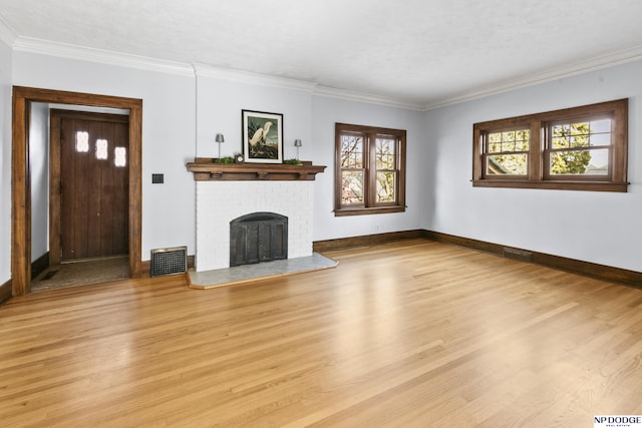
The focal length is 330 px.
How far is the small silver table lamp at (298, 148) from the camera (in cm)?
546.5
